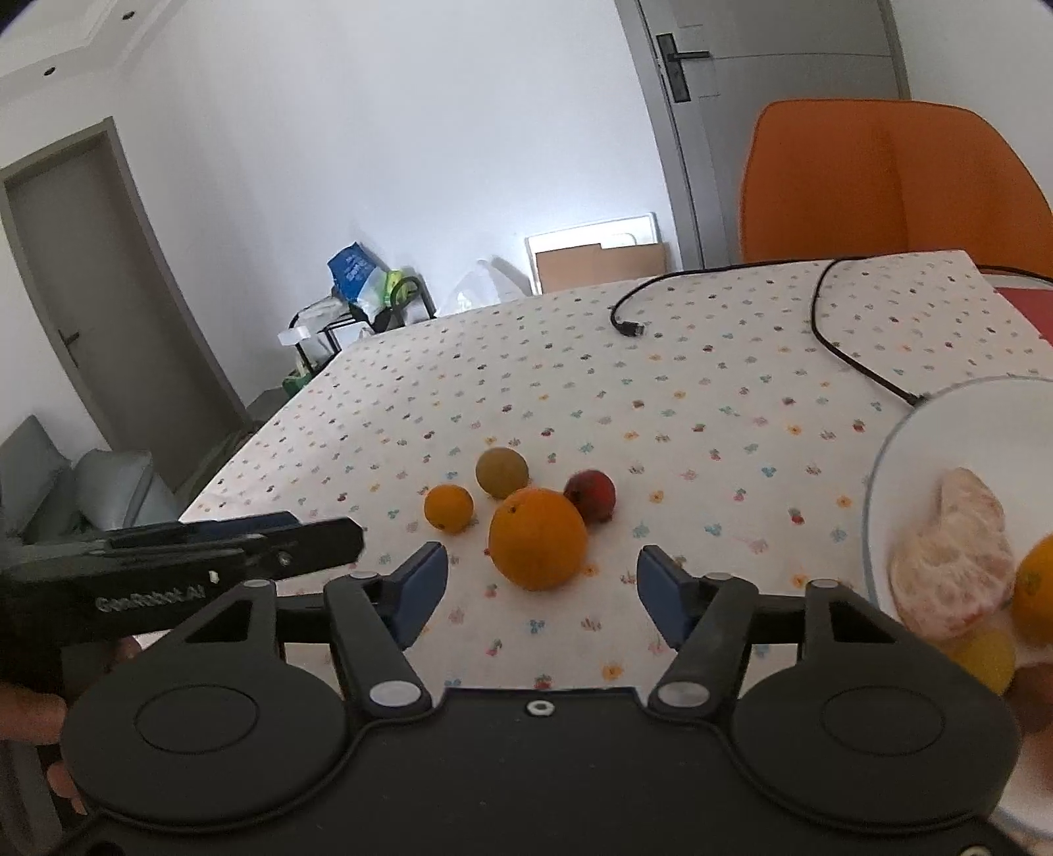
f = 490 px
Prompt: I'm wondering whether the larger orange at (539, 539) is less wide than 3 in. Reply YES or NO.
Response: YES.

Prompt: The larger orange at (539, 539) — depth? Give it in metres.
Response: Approx. 0.185 m.

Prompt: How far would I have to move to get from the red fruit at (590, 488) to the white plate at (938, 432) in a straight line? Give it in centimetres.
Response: Approx. 15.5 cm.

